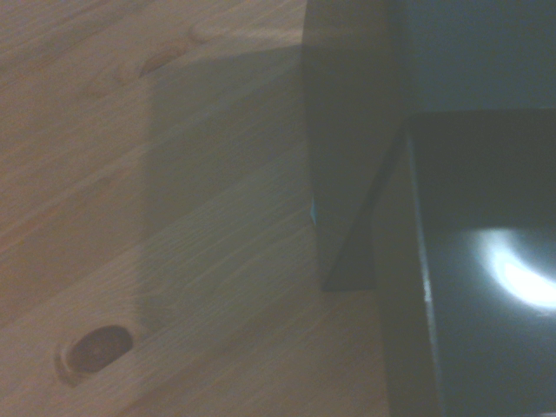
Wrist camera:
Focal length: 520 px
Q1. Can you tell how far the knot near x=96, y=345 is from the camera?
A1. approx. 0.26 metres

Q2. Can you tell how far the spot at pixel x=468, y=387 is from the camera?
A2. approx. 0.26 metres

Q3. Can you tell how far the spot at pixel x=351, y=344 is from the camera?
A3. approx. 0.27 metres

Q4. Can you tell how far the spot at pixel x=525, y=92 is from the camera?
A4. approx. 0.13 metres

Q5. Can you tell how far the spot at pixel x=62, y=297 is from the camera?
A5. approx. 0.27 metres

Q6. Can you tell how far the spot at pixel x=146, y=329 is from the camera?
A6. approx. 0.27 metres

